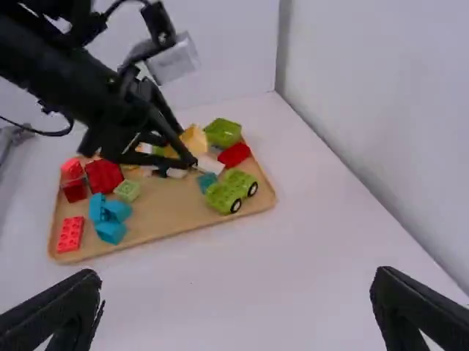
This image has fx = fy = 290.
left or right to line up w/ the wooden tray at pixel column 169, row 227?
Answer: Left.
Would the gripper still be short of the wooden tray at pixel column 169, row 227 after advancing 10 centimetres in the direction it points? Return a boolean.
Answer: True
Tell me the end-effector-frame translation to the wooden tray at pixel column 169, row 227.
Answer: Left by 11.1 centimetres / down by 20.8 centimetres / forward by 32.2 centimetres.
